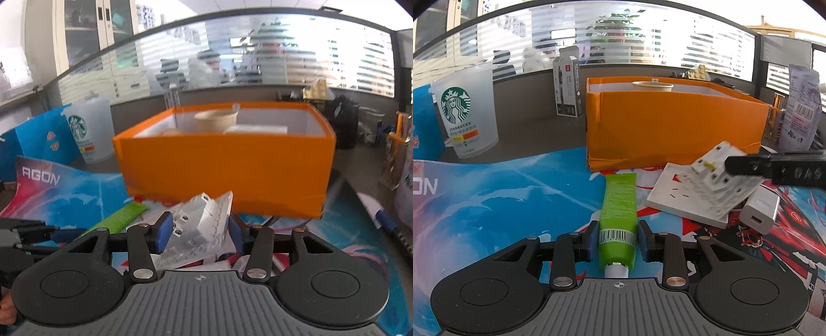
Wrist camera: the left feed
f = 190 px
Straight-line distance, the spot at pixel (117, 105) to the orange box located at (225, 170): 56.3 cm.
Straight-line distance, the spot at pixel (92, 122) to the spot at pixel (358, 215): 57.8 cm.
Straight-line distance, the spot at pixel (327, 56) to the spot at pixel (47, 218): 72.5 cm.
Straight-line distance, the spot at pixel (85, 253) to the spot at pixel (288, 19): 56.2 cm.
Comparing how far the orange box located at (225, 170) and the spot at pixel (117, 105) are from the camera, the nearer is the orange box located at (225, 170).
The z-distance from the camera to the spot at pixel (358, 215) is 17.9 cm.
